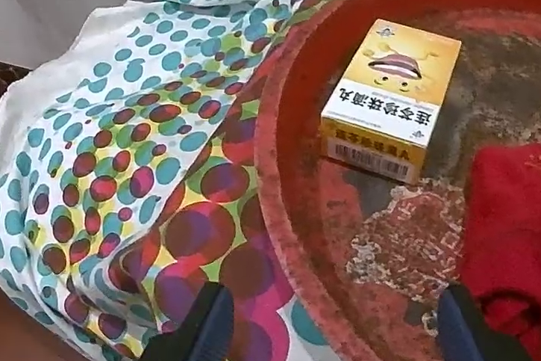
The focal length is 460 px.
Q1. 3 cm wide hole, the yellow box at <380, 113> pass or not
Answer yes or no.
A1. no

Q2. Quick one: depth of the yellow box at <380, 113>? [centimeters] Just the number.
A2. 20.5

